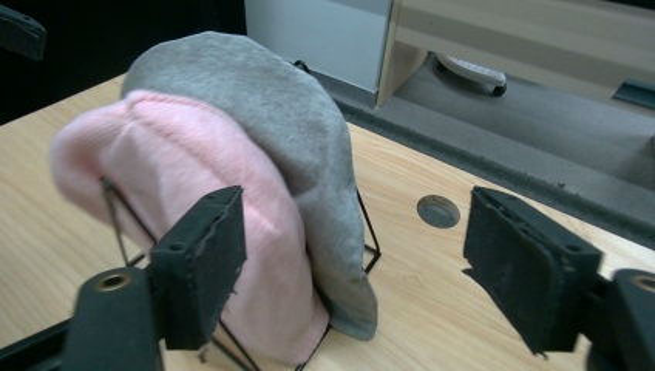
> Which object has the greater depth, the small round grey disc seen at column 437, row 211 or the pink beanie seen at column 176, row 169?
small round grey disc
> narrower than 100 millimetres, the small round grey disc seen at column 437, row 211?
yes
